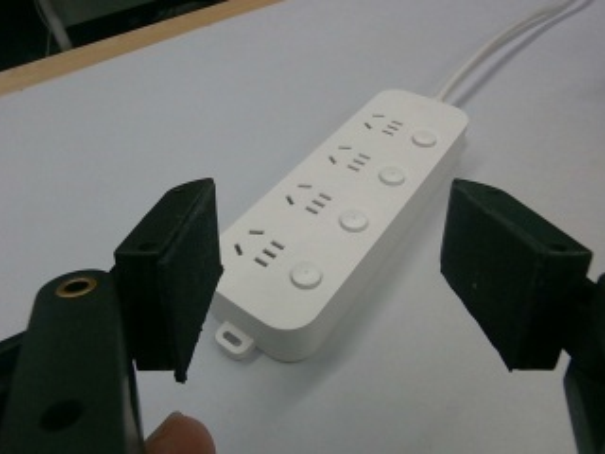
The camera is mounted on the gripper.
Prompt: Tell me the distance between pixel (301, 383) and pixel (435, 261).
A. 7 cm B. 10 cm
Response: B

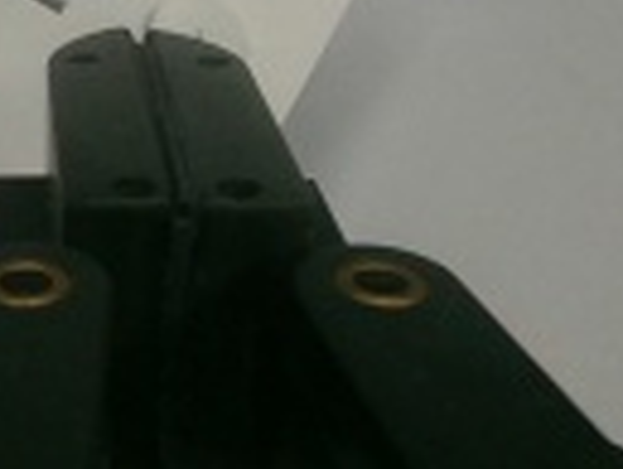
Prompt: Tell me the distance between pixel (248, 389) and pixel (161, 50).
A. 5 cm B. 3 cm C. 9 cm
Response: A

